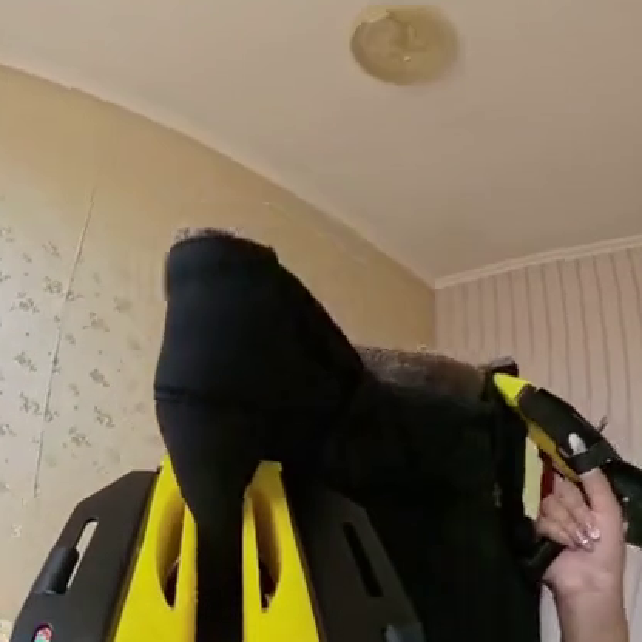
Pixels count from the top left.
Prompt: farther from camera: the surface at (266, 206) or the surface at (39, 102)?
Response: the surface at (266, 206)

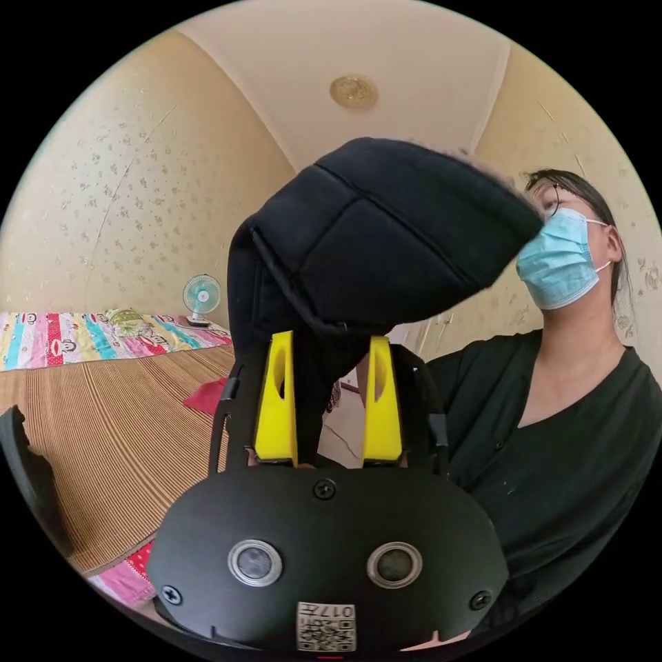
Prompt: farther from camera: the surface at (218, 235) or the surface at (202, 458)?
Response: the surface at (218, 235)

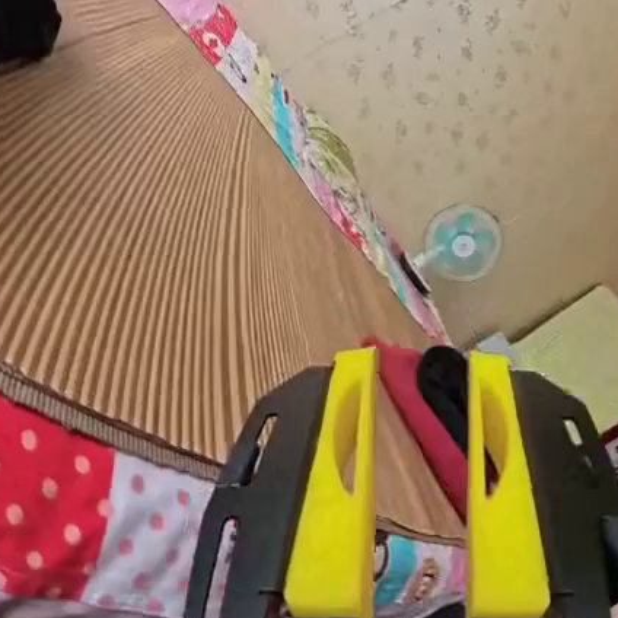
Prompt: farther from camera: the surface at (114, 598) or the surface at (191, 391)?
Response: the surface at (191, 391)

